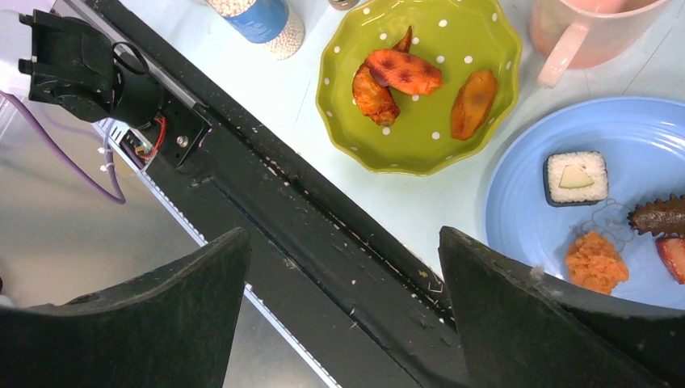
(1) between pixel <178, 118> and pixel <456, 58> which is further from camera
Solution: pixel <178, 118>
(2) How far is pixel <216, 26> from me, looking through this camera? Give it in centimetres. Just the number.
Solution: 45.1
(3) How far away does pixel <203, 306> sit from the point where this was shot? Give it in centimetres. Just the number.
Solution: 10.1
